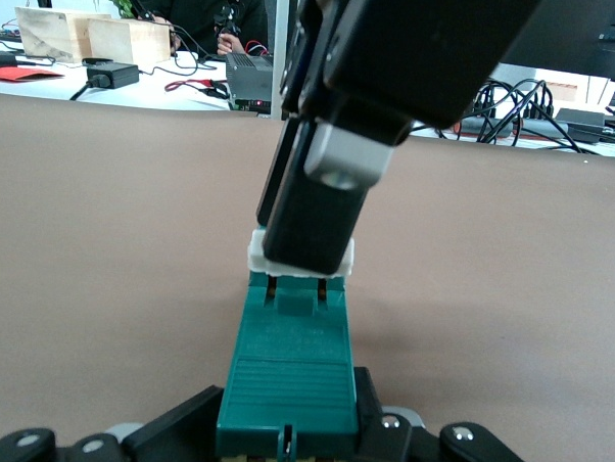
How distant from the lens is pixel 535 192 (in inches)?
16.17

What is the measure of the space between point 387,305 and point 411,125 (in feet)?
0.43

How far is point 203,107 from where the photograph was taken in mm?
605

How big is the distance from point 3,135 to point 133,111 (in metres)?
0.17

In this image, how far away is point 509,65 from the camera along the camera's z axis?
0.81 metres

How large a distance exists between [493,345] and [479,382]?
0.03 meters

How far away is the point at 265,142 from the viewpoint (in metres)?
0.47

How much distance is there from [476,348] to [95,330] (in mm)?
183

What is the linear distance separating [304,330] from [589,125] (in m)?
0.80

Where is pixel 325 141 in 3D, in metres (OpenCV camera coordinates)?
(0.005, -0.024, 0.108)

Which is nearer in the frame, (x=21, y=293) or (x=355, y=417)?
(x=355, y=417)

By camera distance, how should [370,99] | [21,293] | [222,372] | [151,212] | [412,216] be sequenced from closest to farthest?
[370,99]
[222,372]
[21,293]
[151,212]
[412,216]

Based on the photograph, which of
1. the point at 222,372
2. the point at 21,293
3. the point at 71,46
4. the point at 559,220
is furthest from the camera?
the point at 71,46

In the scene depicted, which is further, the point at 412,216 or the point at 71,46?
the point at 71,46

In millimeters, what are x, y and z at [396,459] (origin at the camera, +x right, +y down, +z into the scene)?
(21, 54, 92)

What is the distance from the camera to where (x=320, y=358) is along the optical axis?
0.447 feet

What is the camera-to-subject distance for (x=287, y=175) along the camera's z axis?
0.12m

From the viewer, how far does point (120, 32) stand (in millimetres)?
864

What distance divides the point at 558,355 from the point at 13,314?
26.6cm

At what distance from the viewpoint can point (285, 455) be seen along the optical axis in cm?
11.3

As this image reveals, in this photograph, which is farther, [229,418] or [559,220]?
[559,220]

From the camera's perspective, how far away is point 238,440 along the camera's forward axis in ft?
0.37

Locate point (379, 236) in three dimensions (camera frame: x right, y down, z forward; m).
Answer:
(0.053, 0.004, 0.290)
